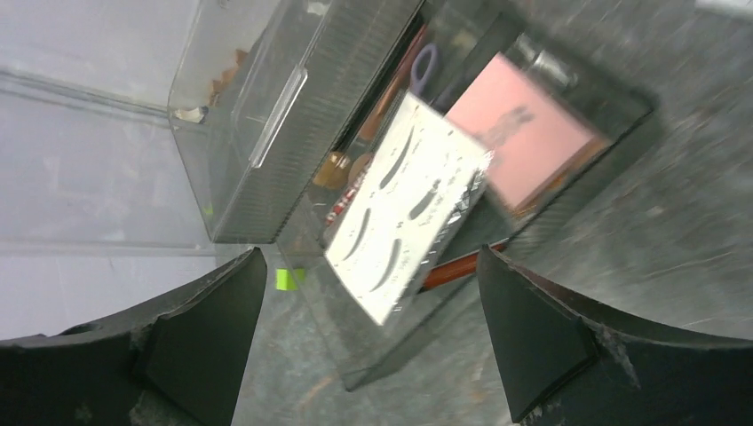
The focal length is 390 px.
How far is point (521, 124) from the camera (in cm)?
20.5
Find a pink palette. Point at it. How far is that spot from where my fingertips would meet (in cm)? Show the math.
Where the fingertips would meet: pixel (370, 257), depth ≈ 15.0 cm
Pink palette: pixel (505, 113), depth ≈ 21.1 cm
Forward = object depth − fingertip depth = 21.1 − 15.0 = 6.1 cm
Right of the fingertips ≈ 7.4 cm
Down from the fingertips ≈ -7.3 cm
Total distance = √(forward² + right² + down²) = √(6.1² + 7.4² + (-7.3)²) = 12.1 cm
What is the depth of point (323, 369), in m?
0.43
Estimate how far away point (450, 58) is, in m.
0.33
